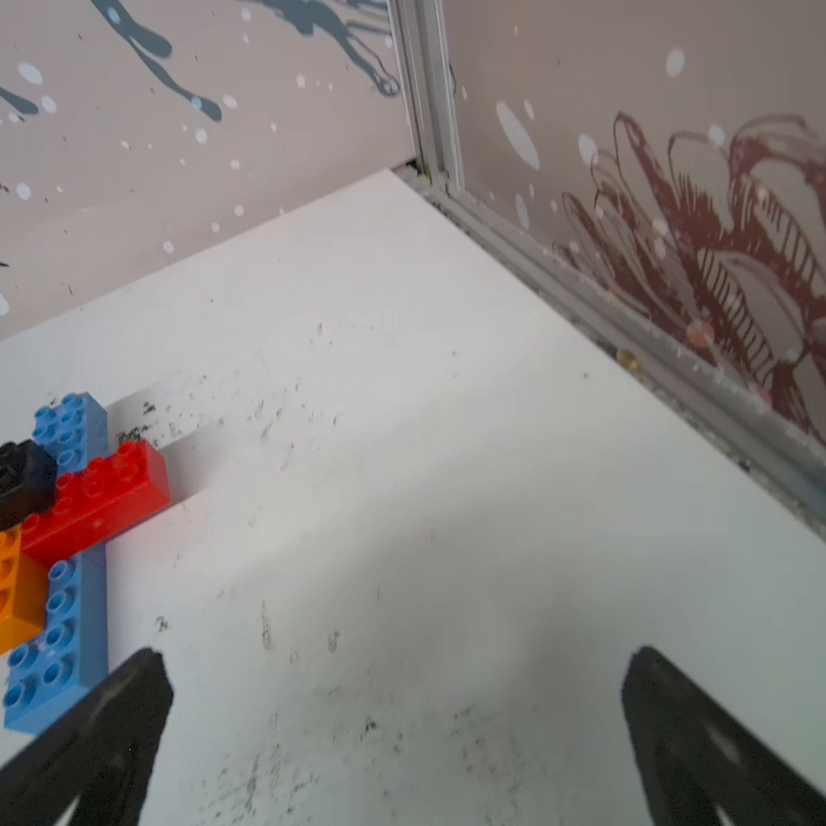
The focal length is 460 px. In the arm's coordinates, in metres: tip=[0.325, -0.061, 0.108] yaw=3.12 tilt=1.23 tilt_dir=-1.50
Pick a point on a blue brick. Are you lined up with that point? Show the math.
Blue brick: at (74, 622)
Going straight down, the gripper lands at: (460, 760)
Offset right in the image: about -0.166 m
Offset up in the image: about 0.047 m
Image right, in the arm's axes = (cos(yaw), sin(yaw)) = (cos(3.12), sin(3.12)) = (-1.000, 0.022)
Image up, in the arm's axes = (-sin(yaw), cos(yaw)) = (-0.022, -1.000)
Move = offset right * image right + offset up * image up = -0.166 * (-1.000, 0.022) + 0.047 * (-0.022, -1.000) = (0.165, -0.051) m
New position = tip + move = (0.325, -0.061) + (0.165, -0.051) = (0.490, -0.112) m
Length of the move = sqrt(0.165^2 + (-0.051)^2) = 0.173 m
Lined up (within 0.02 m)? 0.173 >= 0.02, so no
